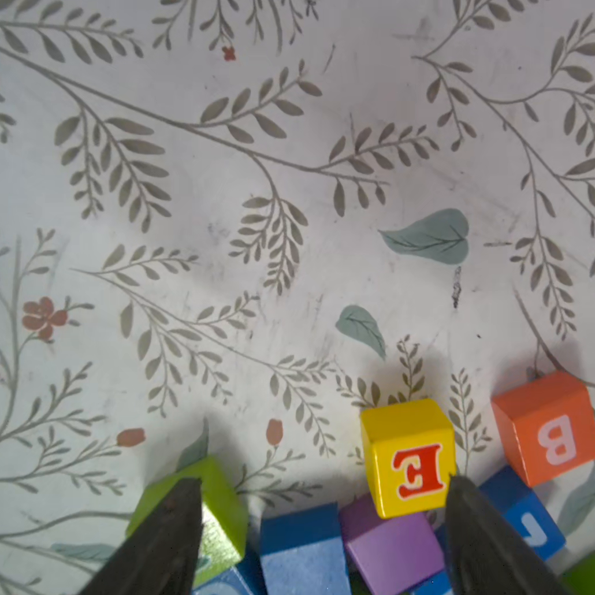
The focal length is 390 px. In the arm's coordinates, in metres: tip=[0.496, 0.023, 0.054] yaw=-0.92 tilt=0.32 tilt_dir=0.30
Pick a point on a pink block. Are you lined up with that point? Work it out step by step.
Pink block: at (395, 554)
Where the gripper would land: (318, 397)
Offset right in the picture ≈ 0.028 m
Offset up in the picture ≈ -0.053 m
Picture right, in the arm's axes = (cos(yaw), sin(yaw)) = (cos(-0.92), sin(-0.92)) = (0.606, -0.796)
Picture up, in the arm's axes = (-sin(yaw), cos(yaw)) = (0.796, 0.606)
Move = offset right × picture right + offset up × picture up = 0.028 × (0.606, -0.796) + (-0.053) × (0.796, 0.606) = (-0.025, -0.054) m
Target = tip + move = (0.496, 0.023) + (-0.025, -0.054) = (0.471, -0.031) m
Length of the move = √((-0.025)² + (-0.054)²) = 0.060 m
Lined up (within 0.02 m)? 0.060 ≥ 0.02, so no
